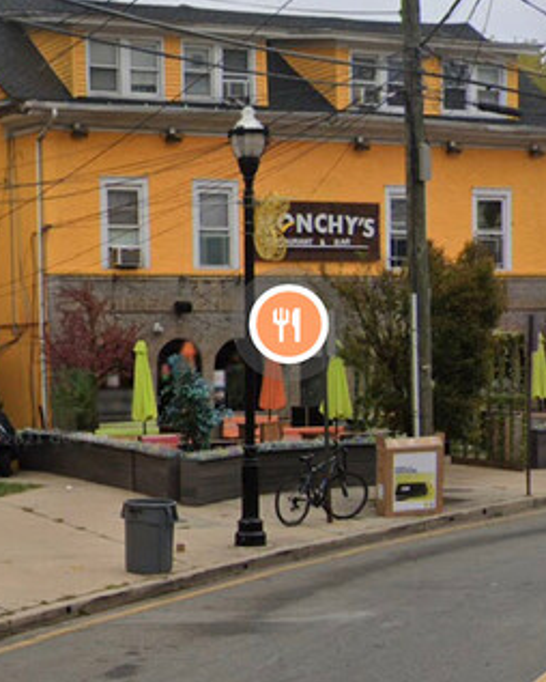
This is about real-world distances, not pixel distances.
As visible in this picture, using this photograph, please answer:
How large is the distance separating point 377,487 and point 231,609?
8255 mm

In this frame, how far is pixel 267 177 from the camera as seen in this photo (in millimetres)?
33609

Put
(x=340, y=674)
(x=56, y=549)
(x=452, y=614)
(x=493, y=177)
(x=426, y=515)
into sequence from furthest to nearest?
(x=493, y=177), (x=426, y=515), (x=56, y=549), (x=452, y=614), (x=340, y=674)

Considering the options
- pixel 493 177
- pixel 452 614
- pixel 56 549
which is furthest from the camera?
pixel 493 177

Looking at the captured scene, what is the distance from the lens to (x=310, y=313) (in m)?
29.5

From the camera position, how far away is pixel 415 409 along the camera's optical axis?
2260 cm

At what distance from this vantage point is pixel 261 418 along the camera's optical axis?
99.4 feet

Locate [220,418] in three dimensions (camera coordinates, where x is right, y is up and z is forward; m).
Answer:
(-0.94, -1.36, 26.73)

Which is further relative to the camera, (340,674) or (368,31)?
(368,31)

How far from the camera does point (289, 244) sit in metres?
33.8

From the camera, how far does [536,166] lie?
37.7 m

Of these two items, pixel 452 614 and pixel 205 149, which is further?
pixel 205 149

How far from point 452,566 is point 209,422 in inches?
374

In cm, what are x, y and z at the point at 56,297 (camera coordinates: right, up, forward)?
(-453, 89, 3113)

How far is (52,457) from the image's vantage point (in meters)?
26.5

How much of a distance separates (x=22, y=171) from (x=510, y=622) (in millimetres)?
21248

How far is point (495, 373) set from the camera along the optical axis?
27073 mm

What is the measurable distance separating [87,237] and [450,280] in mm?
9719

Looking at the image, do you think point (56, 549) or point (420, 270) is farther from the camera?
point (420, 270)

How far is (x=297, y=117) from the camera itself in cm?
3363

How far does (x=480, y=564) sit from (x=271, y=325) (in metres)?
12.0

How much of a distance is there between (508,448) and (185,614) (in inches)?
619

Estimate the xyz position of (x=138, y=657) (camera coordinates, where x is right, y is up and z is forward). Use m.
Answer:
(-1.04, -2.42, 11.71)
